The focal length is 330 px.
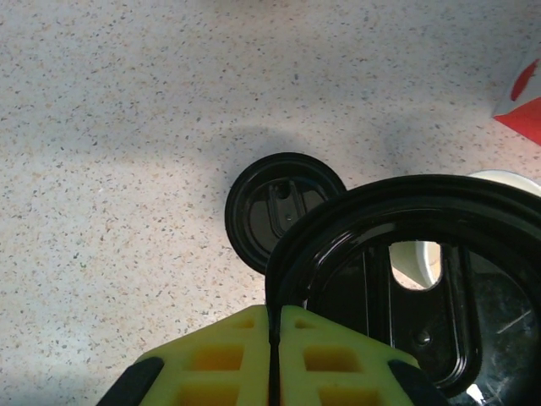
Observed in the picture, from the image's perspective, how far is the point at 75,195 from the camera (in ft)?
0.924

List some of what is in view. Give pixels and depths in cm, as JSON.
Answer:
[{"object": "lid", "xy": [355, 279], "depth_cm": 9.7}]

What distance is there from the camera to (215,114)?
29.0 centimetres

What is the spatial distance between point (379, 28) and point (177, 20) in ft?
0.604

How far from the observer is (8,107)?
0.926ft

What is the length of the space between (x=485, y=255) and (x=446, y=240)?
0.040ft

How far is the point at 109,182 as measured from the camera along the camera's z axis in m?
0.283

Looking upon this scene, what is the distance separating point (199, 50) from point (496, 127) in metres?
0.280

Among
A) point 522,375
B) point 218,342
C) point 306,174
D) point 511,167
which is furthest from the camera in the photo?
point 511,167

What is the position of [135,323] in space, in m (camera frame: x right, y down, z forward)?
(-0.115, 0.103, 0.280)

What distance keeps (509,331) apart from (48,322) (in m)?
0.323

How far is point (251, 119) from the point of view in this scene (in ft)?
0.955

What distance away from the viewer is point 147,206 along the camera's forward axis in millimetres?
284

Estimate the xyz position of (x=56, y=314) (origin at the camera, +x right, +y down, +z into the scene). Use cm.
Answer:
(-18.3, 9.5, 27.7)

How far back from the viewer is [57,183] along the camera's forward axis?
0.281m

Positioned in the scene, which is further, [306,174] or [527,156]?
[527,156]

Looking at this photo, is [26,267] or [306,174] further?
[26,267]

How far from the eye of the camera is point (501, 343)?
0.092 m
